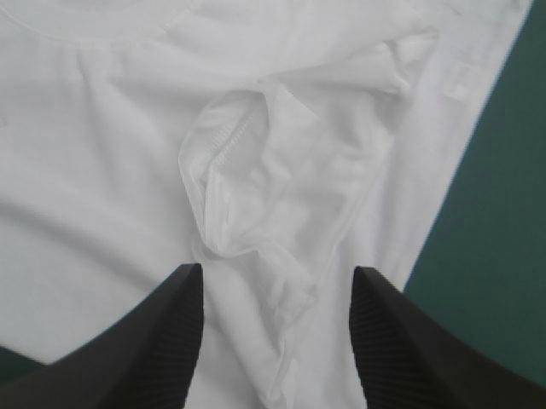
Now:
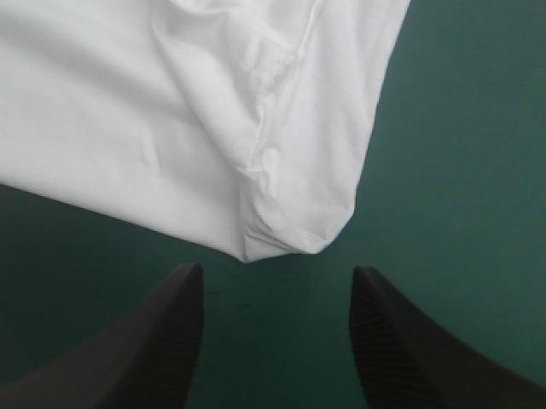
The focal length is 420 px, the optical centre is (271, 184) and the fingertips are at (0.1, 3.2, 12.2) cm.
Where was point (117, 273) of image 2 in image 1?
out of view
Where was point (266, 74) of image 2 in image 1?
[288, 314]
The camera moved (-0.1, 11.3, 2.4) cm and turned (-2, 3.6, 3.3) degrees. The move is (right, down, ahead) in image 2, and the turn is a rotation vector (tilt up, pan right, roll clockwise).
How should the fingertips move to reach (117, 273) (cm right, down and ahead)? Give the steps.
Match in image 1: out of view, so can't triangulate
Depth by eye ≈ 24.4 cm
Right of the camera = (x − centre x) × depth / focal length = (117 − 271) × 24.4 / 420 = -8.9 cm
Down from the camera = (y − centre y) × depth / focal length = (273 − 184) × 24.4 / 420 = 5.2 cm
From the fingertips = (right, down, depth) − fingertips = (-8.9, 5.2, 24.4) − (0.1, 3.2, 12.2) = (-9.0, 2.0, 12.2) cm
Would the fingertips close on that exact spot? no
